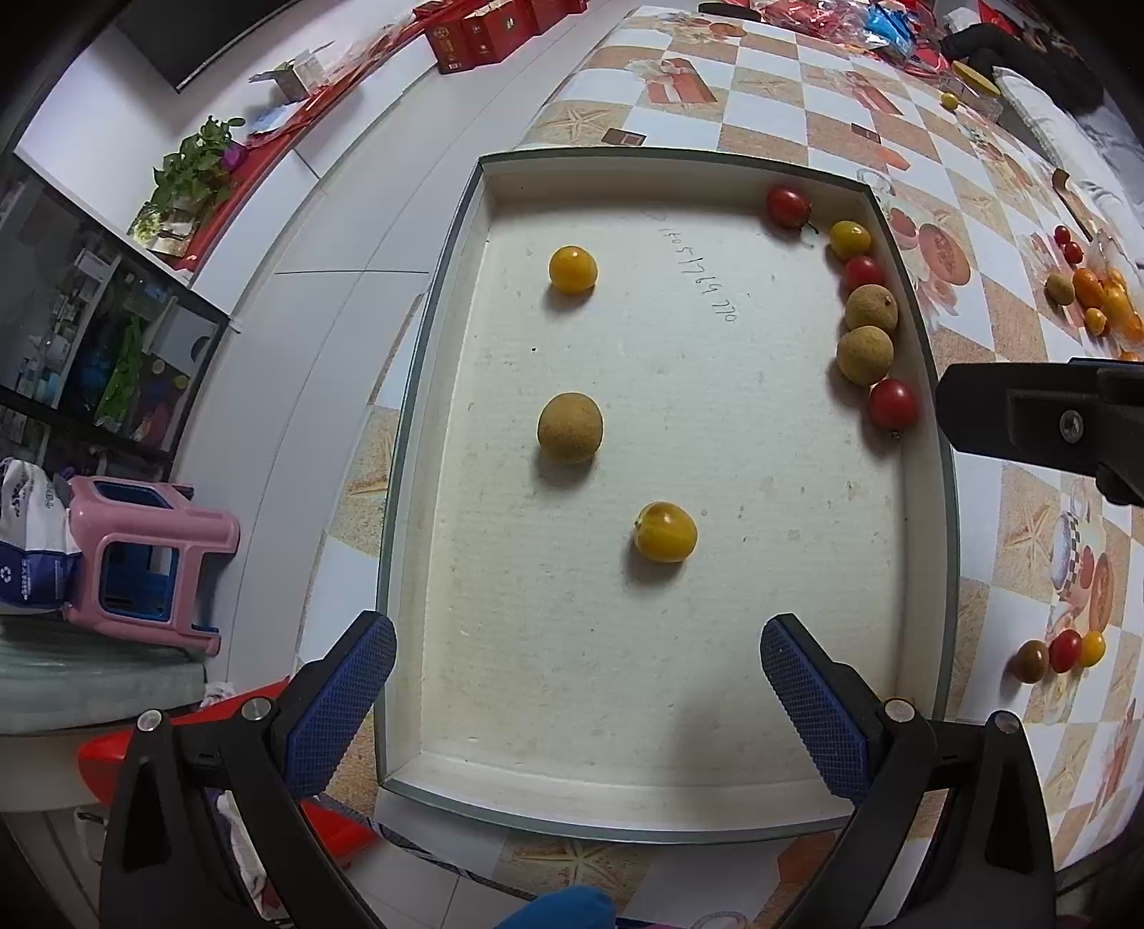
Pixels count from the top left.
- Taking image rows numbered from the top, is the row of the yellowish-brown fruit at (x=570, y=430) minus the row of the yellow tomato at (x=848, y=236) positive or negative?
- Positive
- Is the yellow tomato at (x=848, y=236) less or more of a hazard to an arm working on the right side of the view than to one on the left?
- More
- Which way would a fan aimed from the yellow tomato at (x=848, y=236) at the yellow fruit at (x=665, y=530) push the air, right or left as seen by the camera?
- Left
- Would the yellow tomato at (x=848, y=236) have a smaller row number than the yellow fruit at (x=665, y=530) in an image array where row 0 is the top?
- Yes
